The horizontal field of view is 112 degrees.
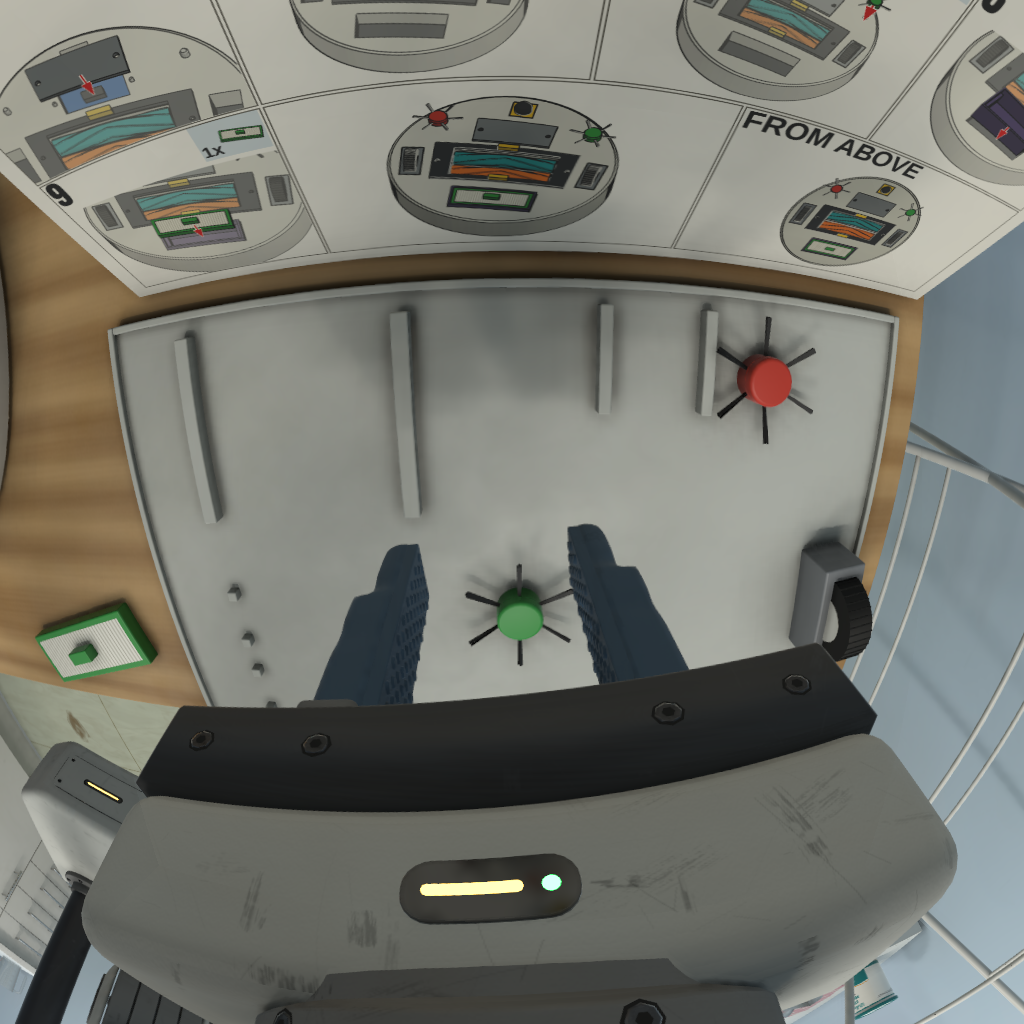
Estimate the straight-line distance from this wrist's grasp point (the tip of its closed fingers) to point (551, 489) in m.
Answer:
0.10

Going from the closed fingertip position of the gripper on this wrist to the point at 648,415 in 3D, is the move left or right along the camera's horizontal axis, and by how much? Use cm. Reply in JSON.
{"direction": "right", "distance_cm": 7.0}

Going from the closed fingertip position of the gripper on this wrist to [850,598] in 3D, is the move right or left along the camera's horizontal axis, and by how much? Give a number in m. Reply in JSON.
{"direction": "right", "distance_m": 0.187}

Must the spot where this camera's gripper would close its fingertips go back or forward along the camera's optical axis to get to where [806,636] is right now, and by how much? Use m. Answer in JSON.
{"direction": "forward", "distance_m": 0.110}

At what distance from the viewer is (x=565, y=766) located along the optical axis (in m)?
0.06

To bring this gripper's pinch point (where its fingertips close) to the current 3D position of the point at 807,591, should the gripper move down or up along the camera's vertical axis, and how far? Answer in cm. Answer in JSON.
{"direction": "down", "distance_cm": 3.0}

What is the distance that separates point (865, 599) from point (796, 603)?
52 mm

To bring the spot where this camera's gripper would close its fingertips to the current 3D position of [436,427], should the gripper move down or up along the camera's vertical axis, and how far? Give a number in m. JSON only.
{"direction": "up", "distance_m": 0.055}

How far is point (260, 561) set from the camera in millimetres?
261

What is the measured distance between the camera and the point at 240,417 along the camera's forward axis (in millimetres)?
231

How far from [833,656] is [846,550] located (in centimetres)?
6.2

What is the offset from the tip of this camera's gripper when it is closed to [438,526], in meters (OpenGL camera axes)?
(-0.032, 0.009, -0.094)

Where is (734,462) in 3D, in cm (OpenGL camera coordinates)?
(11.4, 2.5, -25.1)

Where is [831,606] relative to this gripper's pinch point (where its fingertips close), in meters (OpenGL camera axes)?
(0.183, -0.037, -0.088)

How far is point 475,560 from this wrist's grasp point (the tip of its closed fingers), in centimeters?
10.4

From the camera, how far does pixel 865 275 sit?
0.673ft

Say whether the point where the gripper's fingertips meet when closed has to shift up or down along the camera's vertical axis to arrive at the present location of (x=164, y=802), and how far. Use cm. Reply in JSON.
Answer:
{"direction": "down", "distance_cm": 2.5}

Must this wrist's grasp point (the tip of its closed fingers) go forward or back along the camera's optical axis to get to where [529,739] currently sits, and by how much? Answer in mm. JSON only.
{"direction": "back", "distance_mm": 97}

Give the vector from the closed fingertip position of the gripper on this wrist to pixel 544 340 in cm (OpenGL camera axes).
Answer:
(1.9, 9.3, -6.2)

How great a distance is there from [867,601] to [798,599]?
49 mm
